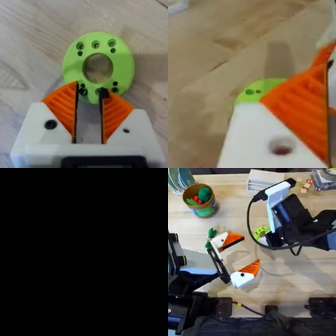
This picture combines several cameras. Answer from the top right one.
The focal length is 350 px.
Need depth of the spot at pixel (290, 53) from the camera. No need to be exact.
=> 18 inches.
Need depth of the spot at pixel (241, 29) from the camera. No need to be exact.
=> 20 inches.
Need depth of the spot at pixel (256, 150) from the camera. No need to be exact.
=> 4 inches.
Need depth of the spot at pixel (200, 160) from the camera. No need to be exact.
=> 14 inches.
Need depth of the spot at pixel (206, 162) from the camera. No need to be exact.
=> 13 inches.
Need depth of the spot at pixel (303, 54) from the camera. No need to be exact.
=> 18 inches.
